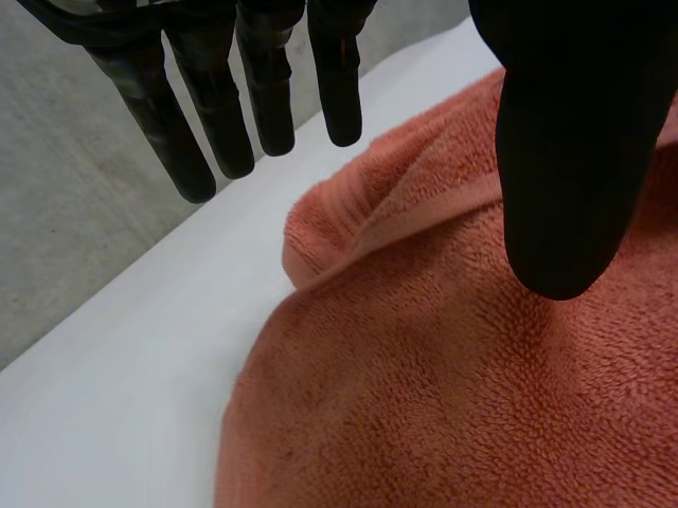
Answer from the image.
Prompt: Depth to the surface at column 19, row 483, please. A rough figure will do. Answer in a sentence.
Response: From the lens, the surface at column 19, row 483 is about 26 centimeters away.

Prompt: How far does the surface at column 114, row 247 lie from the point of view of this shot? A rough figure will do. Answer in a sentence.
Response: The depth of the surface at column 114, row 247 is 53 centimeters.

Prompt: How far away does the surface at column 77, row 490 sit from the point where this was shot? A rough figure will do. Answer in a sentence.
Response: The z-distance from the camera to the surface at column 77, row 490 is 22 centimeters.

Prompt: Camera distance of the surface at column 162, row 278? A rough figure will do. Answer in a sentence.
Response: The camera sees the surface at column 162, row 278 at a depth of 44 centimeters.

